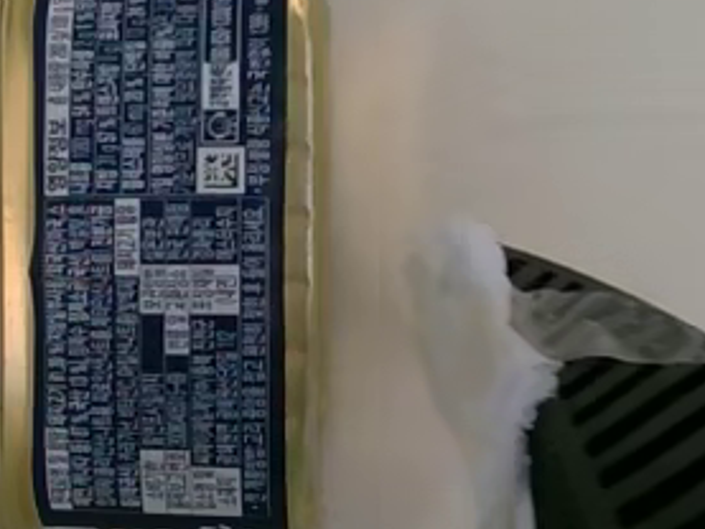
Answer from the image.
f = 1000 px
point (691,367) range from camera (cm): 10.3
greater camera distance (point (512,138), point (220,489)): point (512,138)
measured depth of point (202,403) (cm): 16.5
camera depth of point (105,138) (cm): 16.6
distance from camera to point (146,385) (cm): 16.6
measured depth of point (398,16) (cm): 21.0
